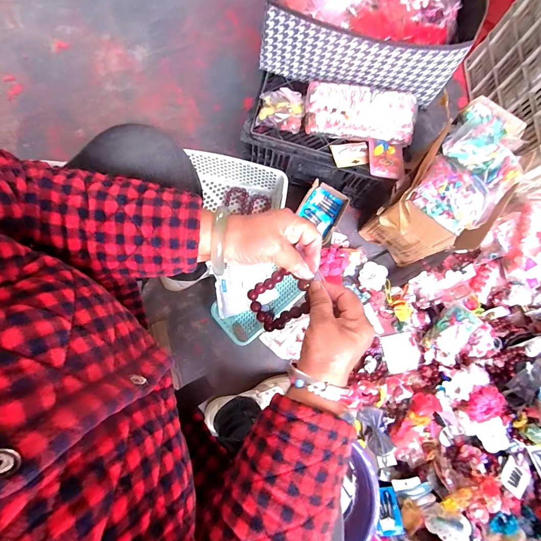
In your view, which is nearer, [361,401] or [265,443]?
[265,443]

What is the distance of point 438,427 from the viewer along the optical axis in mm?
770

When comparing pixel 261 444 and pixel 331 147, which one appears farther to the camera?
pixel 331 147

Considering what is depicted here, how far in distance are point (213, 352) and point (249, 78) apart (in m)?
0.800

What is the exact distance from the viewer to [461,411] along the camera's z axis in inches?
30.23

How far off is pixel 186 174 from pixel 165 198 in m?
0.086

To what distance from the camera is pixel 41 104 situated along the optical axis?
92.7 cm

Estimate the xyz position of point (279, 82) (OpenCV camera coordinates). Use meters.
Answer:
(0.021, -0.450, 0.726)

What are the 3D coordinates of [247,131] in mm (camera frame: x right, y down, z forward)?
(-52, -318, 695)

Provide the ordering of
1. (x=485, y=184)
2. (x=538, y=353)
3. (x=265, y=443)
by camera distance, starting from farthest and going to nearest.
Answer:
(x=538, y=353)
(x=485, y=184)
(x=265, y=443)

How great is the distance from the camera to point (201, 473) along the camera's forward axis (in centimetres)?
33.1

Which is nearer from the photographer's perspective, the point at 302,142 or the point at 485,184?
the point at 485,184

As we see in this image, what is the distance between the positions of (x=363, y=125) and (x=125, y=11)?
90.5 cm

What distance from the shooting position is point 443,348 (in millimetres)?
760

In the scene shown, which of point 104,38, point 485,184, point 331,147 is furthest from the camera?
point 104,38

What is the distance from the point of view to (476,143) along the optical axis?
56.6cm

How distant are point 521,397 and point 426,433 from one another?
0.791ft

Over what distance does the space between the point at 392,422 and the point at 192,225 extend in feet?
2.378

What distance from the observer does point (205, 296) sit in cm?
80.1

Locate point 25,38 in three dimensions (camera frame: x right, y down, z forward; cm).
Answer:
(-74.4, -70.4, 92.3)

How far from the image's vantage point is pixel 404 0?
0.573 m

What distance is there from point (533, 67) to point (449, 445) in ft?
3.191

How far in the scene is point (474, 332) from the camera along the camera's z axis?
77.7 centimetres
